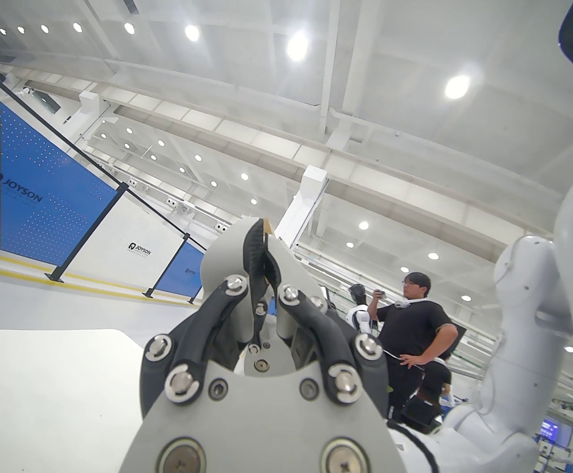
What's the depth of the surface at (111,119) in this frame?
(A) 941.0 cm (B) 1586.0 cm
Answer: (A)
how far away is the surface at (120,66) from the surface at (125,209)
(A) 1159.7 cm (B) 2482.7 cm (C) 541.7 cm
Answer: (A)
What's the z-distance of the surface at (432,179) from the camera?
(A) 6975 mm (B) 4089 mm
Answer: (A)
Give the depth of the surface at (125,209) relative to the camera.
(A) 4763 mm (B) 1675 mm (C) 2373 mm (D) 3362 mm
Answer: (C)
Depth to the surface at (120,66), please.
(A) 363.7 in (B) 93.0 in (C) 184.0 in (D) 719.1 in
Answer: (A)
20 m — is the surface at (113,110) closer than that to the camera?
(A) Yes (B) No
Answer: (A)
